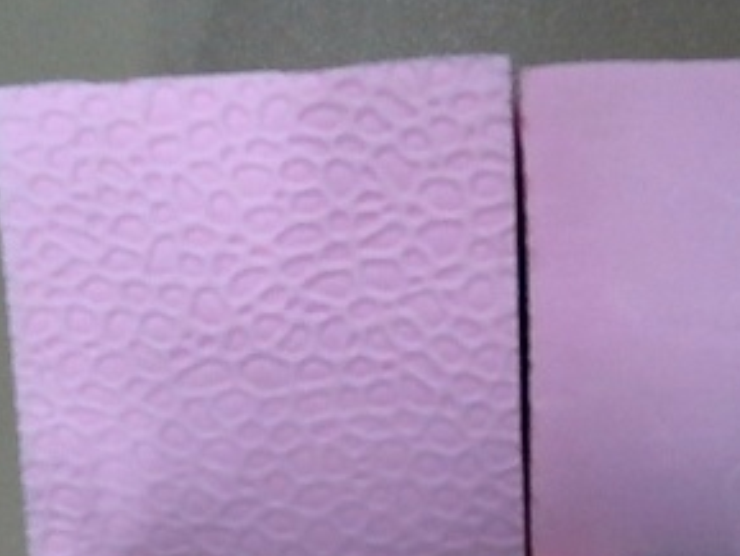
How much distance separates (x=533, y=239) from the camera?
11.2 centimetres

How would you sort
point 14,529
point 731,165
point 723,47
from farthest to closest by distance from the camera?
1. point 14,529
2. point 723,47
3. point 731,165

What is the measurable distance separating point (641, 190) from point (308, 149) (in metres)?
0.037

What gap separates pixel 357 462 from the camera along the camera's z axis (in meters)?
0.114

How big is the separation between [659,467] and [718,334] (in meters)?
0.017

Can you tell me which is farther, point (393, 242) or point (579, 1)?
point (579, 1)

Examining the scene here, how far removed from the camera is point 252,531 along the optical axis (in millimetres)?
116

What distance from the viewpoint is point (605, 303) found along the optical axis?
111mm

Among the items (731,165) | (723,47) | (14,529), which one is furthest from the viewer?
(14,529)

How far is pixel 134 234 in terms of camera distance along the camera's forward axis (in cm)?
11.6

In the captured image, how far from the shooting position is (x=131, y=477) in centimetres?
11.8

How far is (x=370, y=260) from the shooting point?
4.42 inches

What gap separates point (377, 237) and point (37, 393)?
0.044 metres

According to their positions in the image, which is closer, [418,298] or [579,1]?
[418,298]

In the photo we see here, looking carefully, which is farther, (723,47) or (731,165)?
(723,47)

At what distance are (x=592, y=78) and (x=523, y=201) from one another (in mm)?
16

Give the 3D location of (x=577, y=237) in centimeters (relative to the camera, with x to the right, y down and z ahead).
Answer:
(2.4, -0.5, 11.1)

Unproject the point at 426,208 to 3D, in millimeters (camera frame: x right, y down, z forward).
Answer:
(6, -8, 111)

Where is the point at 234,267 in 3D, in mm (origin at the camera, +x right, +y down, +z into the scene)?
(-15, -1, 115)

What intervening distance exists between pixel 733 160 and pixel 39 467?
0.088 metres

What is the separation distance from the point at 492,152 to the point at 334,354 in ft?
0.095

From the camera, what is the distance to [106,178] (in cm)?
11.6

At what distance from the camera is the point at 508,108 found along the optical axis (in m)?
0.109
